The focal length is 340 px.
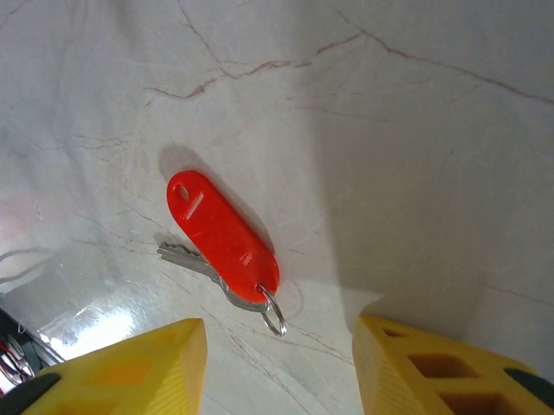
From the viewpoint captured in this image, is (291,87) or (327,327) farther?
(327,327)

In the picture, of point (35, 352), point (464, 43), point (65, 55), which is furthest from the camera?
point (35, 352)

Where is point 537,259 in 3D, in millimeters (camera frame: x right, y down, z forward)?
(49, 9, 62)

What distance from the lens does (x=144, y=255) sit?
0.144 m

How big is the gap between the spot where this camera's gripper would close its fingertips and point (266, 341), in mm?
29

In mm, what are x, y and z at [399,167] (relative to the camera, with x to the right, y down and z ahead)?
(26, -8, 69)

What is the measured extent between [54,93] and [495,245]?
0.510ft

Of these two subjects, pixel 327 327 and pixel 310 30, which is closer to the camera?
pixel 310 30

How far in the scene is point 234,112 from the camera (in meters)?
0.088

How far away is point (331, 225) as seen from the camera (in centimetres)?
8.4

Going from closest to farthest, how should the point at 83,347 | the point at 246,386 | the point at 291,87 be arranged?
the point at 291,87 < the point at 246,386 < the point at 83,347

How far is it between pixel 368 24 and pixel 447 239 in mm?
45

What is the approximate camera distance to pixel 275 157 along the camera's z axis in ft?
0.282

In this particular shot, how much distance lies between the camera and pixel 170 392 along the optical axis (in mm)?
67

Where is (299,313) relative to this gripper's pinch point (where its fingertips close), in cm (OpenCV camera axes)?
(0.7, -0.3, 1.1)

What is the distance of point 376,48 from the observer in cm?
6.3

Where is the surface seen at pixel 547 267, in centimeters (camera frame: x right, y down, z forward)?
(5.0, 1.1, 6.2)

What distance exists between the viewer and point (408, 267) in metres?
0.077

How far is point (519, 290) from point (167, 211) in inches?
4.08

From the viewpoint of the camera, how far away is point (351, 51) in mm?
66

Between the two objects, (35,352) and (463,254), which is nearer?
(463,254)

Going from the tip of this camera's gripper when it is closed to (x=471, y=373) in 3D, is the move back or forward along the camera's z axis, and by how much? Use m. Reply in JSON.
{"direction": "back", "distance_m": 0.029}

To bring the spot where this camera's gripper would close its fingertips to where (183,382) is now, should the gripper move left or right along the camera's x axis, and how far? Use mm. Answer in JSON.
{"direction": "left", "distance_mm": 21}

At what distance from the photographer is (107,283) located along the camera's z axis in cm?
17.8

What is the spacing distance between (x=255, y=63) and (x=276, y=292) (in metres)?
0.066

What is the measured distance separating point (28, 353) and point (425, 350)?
17.25 inches

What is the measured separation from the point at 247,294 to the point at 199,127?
5.2 cm
